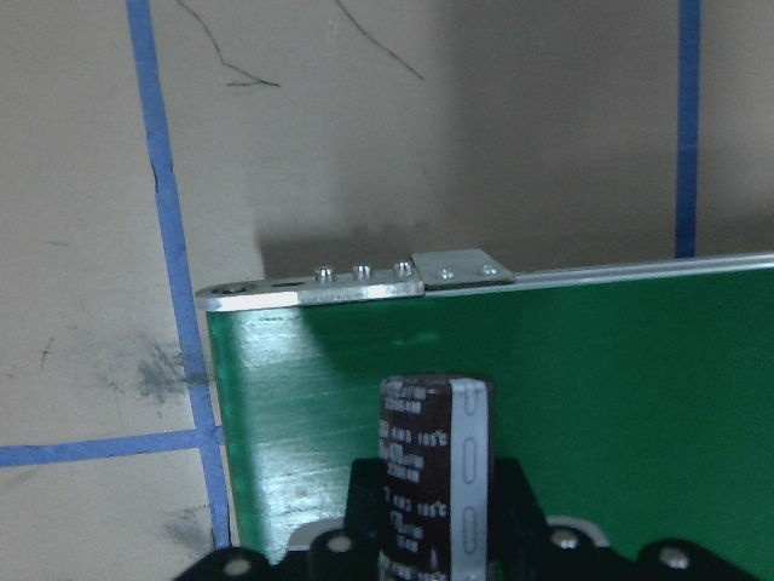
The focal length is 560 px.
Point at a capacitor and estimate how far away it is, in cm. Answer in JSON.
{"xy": [437, 454], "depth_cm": 13.2}
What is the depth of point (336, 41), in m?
0.25
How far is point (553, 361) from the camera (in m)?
0.21
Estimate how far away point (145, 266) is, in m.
0.26
